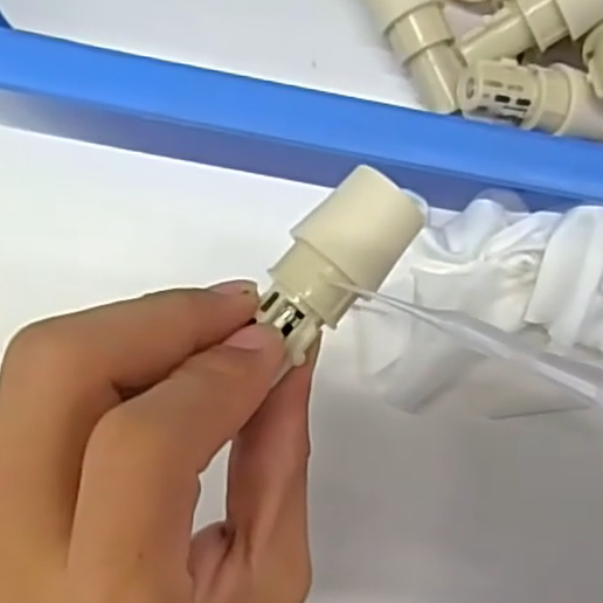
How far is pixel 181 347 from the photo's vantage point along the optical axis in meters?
0.16

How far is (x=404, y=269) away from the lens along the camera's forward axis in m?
0.26

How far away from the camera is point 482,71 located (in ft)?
0.79

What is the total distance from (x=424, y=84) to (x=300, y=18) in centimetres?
4.9

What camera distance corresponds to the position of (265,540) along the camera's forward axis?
0.582 ft

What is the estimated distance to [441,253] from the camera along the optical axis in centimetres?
25.3

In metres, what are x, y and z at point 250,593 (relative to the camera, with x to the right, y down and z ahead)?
(-0.010, 0.062, 0.172)

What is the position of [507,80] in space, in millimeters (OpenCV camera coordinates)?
(63, -67, 243)

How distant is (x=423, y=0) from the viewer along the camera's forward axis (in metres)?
0.26

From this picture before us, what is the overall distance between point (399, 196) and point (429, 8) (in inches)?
4.25

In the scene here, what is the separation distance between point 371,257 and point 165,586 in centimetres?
8.0

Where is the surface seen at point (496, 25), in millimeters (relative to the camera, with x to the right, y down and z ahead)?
(59, -83, 242)

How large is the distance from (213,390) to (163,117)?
12.0 centimetres

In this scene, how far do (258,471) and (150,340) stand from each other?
42 millimetres

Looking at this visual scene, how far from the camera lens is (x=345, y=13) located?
280 mm

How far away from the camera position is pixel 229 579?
0.17 m

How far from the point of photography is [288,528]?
0.599 feet
